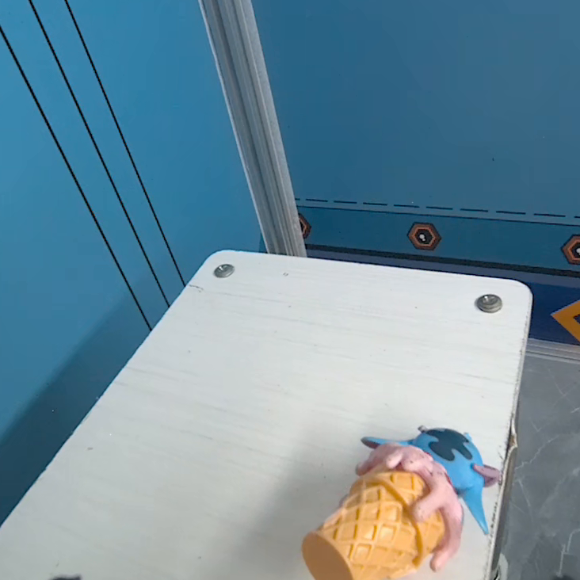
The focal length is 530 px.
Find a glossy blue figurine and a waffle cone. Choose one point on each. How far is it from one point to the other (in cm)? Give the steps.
Glossy blue figurine: at (450, 445), depth ≈ 18.2 cm
Waffle cone: at (370, 541), depth ≈ 15.2 cm
Difference in the image plane ≈ 3.6 cm
Depth difference = 18.2 - 15.2 = 3.0 cm
Total distance = sqrt(difference in the image plane^2 + depth difference^2) = sqrt(3.6^2 + 3.0^2) = 4.7 cm
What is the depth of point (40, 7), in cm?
43.4
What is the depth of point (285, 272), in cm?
32.2
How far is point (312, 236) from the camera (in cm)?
82.1
